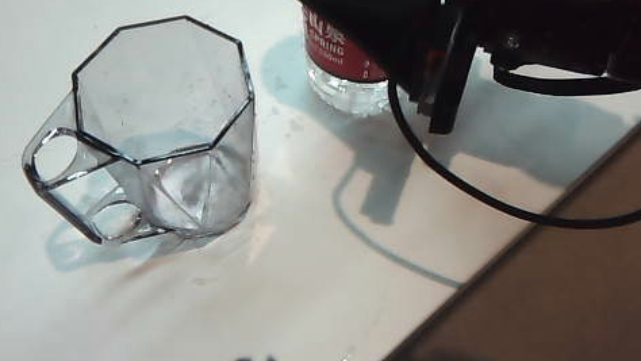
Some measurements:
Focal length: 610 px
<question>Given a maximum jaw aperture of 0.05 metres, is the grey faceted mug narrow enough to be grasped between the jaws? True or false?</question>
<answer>false</answer>
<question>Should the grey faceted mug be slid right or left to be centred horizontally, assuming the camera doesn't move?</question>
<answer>right</answer>
